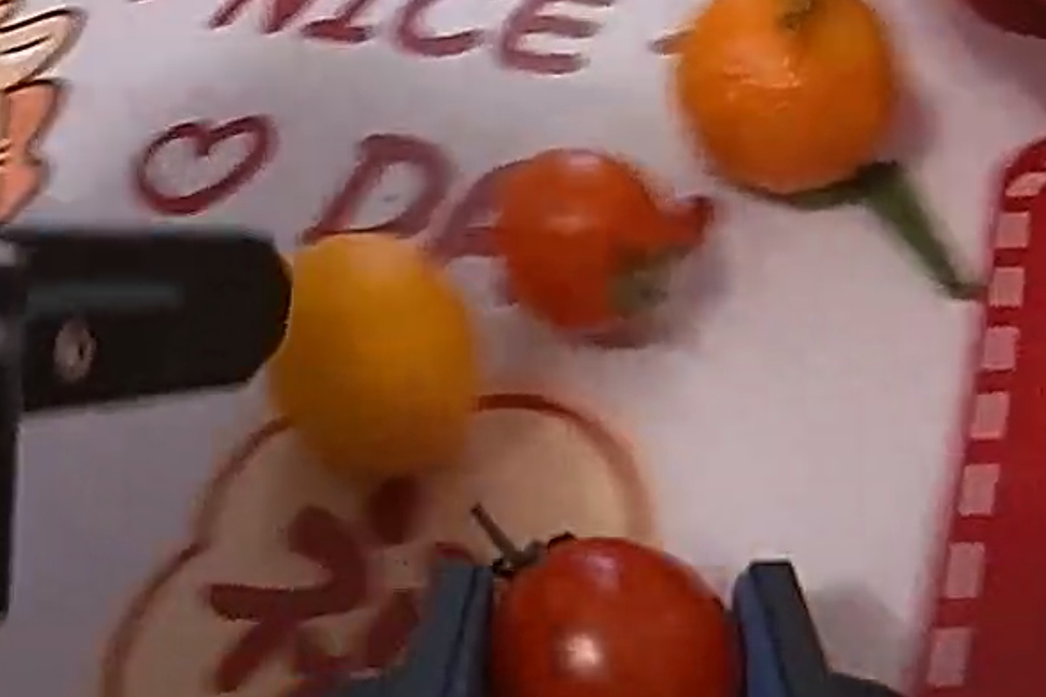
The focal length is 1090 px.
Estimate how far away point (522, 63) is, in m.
0.22
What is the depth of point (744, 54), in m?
0.17
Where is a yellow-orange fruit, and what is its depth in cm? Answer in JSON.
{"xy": [372, 354], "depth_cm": 14.2}
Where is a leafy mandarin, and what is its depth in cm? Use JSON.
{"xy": [787, 84], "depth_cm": 16.7}
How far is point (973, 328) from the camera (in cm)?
16.9
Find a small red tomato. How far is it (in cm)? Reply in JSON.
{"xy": [618, 662], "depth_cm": 10.0}
